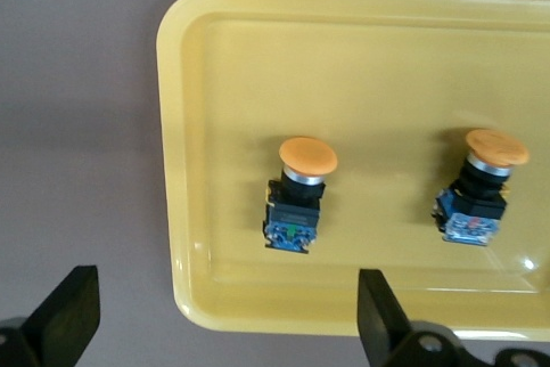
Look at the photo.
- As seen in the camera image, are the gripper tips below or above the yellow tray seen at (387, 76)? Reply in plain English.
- In the camera image, the gripper tips are below the yellow tray seen at (387, 76).
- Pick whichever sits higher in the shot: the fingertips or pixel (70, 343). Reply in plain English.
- In the shot, the fingertips appear higher than pixel (70, 343).
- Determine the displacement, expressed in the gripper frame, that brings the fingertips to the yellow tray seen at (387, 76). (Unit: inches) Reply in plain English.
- I'd say 3.7 inches right, 2.8 inches up and 5.3 inches forward.
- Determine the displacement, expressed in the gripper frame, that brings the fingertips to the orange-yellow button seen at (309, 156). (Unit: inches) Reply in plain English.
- I'd say 1.7 inches right, 0.8 inches up and 5.1 inches forward.
